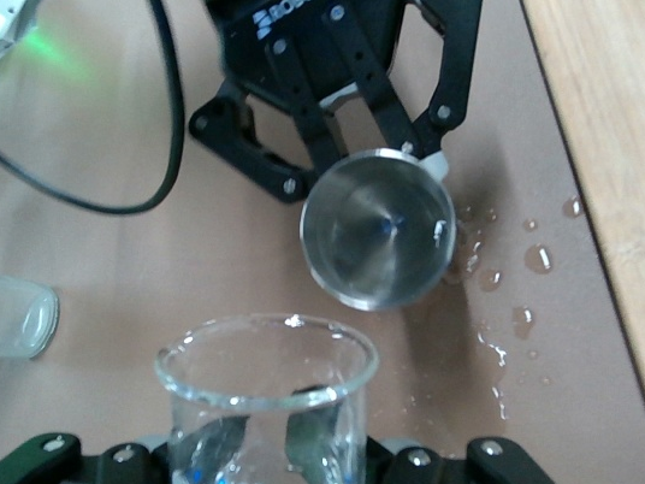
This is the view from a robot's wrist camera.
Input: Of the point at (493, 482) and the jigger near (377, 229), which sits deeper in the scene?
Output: Farther: the jigger near (377, 229)
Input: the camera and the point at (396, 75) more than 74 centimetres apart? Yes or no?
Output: no
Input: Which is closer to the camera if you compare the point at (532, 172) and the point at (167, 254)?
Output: The point at (532, 172) is closer to the camera.
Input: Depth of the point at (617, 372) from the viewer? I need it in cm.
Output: 19.7 centimetres, roughly.
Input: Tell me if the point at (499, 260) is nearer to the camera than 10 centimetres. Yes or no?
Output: no
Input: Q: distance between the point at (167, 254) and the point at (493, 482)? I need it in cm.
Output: About 32.3 centimetres.
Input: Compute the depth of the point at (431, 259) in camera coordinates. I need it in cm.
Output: About 16.6 centimetres from the camera.
